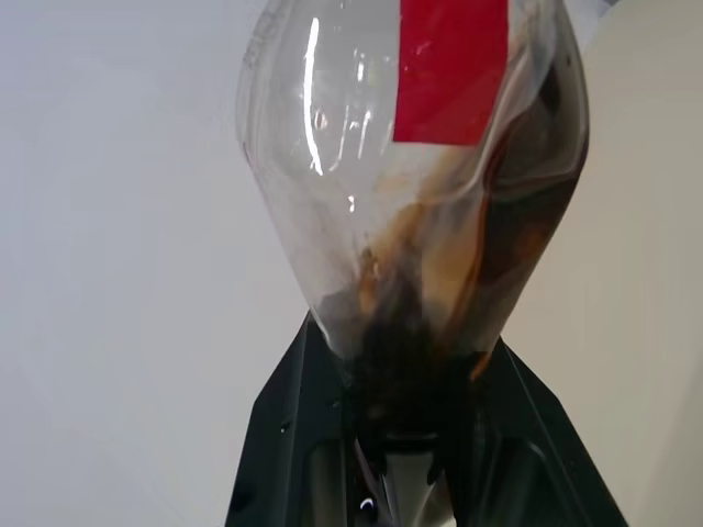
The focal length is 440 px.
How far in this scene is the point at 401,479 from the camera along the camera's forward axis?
7.1 cm

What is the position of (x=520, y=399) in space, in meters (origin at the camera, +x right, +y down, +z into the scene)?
(0.026, 0.021, 0.068)

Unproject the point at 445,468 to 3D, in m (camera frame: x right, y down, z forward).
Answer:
(0.015, 0.033, 0.071)

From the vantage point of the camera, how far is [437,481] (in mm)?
71

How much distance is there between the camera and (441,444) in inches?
2.74

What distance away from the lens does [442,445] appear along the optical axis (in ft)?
0.228

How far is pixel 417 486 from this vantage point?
0.234 feet

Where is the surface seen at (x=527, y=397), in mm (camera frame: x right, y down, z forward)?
(28, 21, 68)

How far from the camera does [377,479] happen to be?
0.071 m

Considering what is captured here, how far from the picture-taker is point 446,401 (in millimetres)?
69

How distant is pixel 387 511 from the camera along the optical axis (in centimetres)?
7.3

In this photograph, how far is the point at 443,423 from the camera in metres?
0.069
